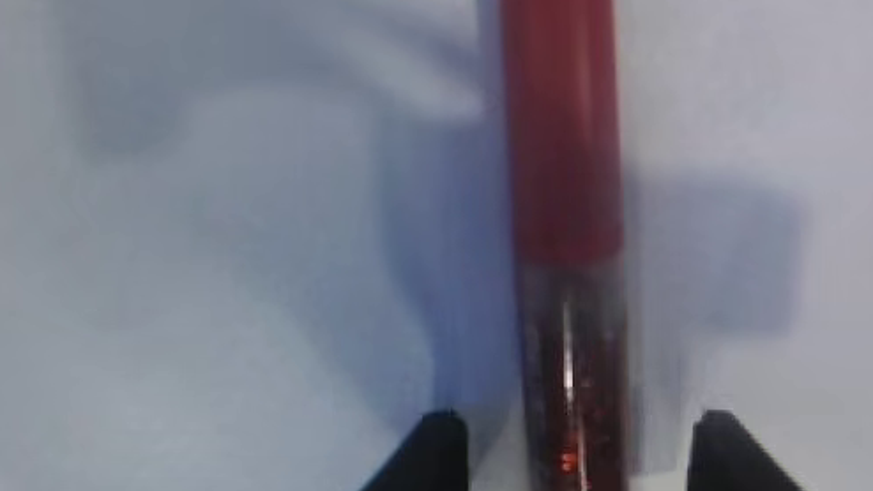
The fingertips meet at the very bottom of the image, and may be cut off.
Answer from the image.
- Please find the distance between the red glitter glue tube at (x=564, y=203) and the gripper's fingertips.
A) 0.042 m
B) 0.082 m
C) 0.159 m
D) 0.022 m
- A) 0.042 m
